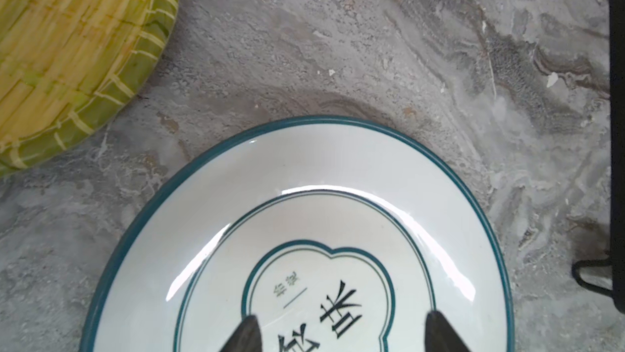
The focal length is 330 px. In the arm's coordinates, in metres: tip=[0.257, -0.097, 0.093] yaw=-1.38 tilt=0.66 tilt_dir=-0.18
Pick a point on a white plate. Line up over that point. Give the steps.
White plate: pixel (317, 226)
Going straight down, the gripper lands at: (296, 272)
Offset right in the image: about 0.011 m
Offset up in the image: about 0.021 m
Image right, in the arm's axes = (cos(yaw), sin(yaw)) = (cos(-1.38), sin(-1.38)) = (0.190, -0.982)
Image up, in the arm's axes = (-sin(yaw), cos(yaw)) = (0.982, 0.190)
Move = offset right * image right + offset up * image up = 0.011 * (0.190, -0.982) + 0.021 * (0.982, 0.190) = (0.023, -0.007) m
Target = tip + move = (0.257, -0.097) + (0.023, -0.007) = (0.280, -0.104) m
Length of the move = sqrt(0.023^2 + (-0.007)^2) = 0.024 m
Lined up before moving (within 0.02 m)? 0.024 >= 0.02, so no
